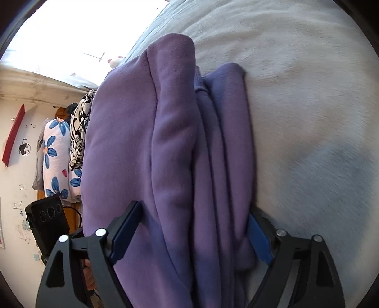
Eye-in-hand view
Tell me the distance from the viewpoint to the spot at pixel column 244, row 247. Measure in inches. Approx. 3.5 in.
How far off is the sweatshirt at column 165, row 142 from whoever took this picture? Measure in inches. Approx. 3.4 in.
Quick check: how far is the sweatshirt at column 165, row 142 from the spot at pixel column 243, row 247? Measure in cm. Approx. 9.2 cm.
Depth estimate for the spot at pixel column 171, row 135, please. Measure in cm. Approx. 8.6 cm.
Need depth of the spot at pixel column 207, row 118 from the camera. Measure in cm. Approx. 10.6 cm.
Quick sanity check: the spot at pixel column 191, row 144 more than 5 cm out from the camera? Yep.
